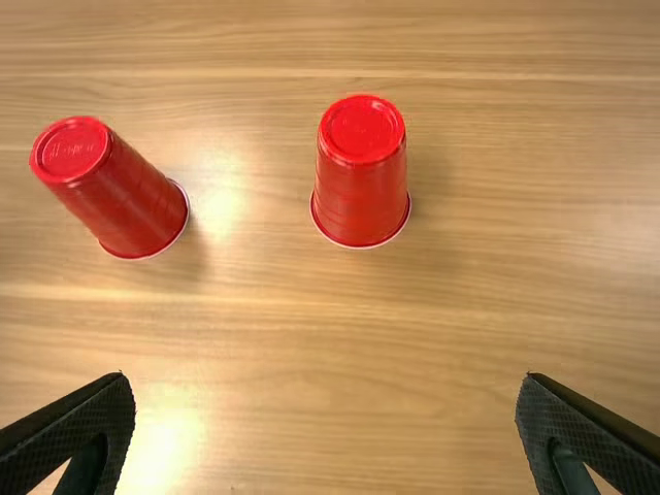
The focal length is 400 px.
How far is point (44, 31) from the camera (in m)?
0.52
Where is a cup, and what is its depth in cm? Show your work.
Pixel: (136, 210)
Edge pixels: (81, 219), (136, 152)
Size in pixels = sqrt((136 - 81)**2 + (219 - 152)**2) = 87 px
Real size ~ 7.2 cm
Depth = focal length * real size / size in pixels = 400 * 7.2 / 87 = 33.1 cm
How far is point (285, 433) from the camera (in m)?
0.32
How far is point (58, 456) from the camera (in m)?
0.07
